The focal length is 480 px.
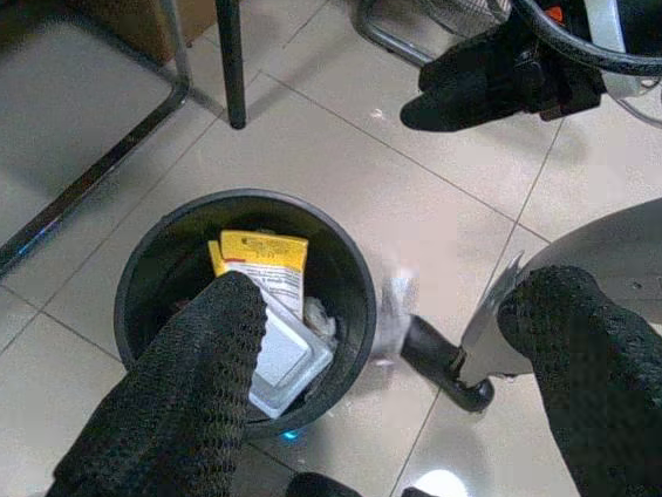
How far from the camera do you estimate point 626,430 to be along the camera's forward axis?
0.064 metres

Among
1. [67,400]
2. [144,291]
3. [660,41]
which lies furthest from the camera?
[67,400]

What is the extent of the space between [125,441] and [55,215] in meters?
0.767

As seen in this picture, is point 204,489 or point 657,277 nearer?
point 204,489

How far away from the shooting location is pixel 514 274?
1.509 feet

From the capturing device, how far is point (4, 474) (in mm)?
596

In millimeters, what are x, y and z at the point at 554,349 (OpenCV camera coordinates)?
(42, 19, 86)

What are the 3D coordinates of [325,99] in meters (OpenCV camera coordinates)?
(-0.010, -0.284, 0.910)

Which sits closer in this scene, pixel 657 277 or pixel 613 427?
pixel 613 427

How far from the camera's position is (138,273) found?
0.474m

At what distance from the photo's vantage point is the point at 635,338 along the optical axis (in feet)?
0.219

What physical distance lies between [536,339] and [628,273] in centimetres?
25.9

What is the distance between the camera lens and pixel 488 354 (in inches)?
20.31

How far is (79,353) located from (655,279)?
2.233 feet

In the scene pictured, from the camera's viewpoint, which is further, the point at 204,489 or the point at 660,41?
the point at 660,41

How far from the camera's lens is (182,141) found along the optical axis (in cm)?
82.4

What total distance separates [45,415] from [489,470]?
61.7 centimetres

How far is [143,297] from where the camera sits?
49.5cm

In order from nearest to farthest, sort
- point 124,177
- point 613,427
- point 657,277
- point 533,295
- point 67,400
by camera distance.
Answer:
1. point 613,427
2. point 533,295
3. point 657,277
4. point 67,400
5. point 124,177

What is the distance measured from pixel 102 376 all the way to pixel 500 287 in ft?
1.761

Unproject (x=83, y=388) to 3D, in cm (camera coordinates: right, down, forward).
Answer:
(-33.3, 18.9, 64.8)

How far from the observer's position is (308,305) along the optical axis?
24.11 inches

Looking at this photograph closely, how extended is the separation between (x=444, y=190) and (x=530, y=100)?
0.666 m
